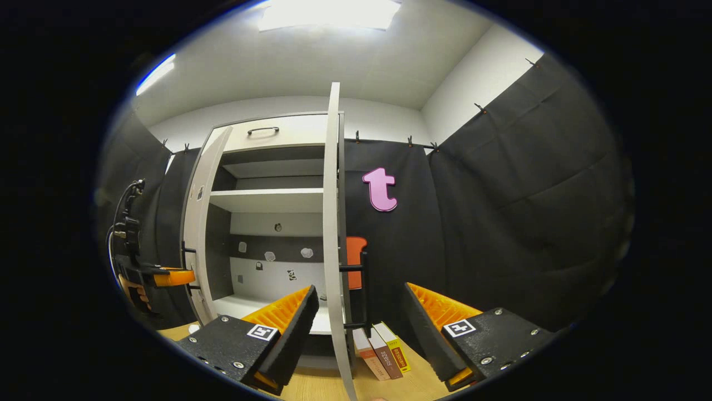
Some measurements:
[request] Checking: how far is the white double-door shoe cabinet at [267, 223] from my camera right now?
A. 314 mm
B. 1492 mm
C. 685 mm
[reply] C. 685 mm
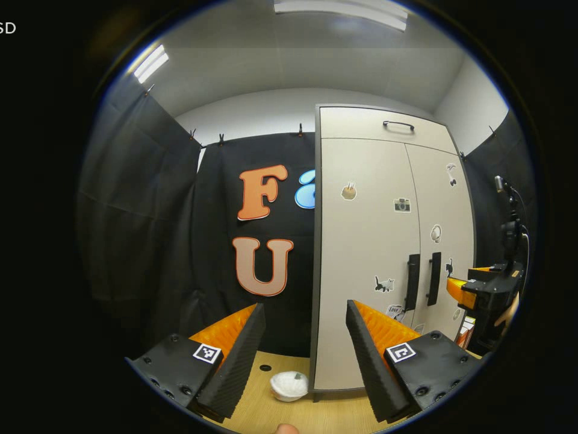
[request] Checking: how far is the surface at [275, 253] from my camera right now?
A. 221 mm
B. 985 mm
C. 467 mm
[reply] B. 985 mm
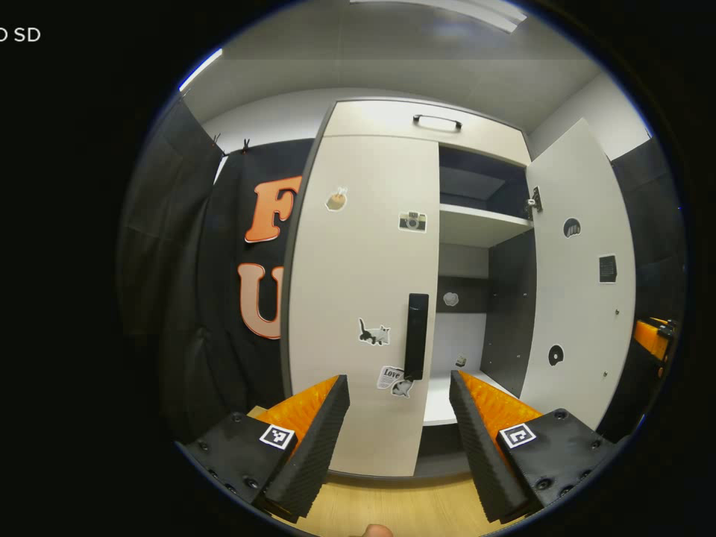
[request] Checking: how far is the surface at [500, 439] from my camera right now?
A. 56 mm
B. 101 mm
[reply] A. 56 mm
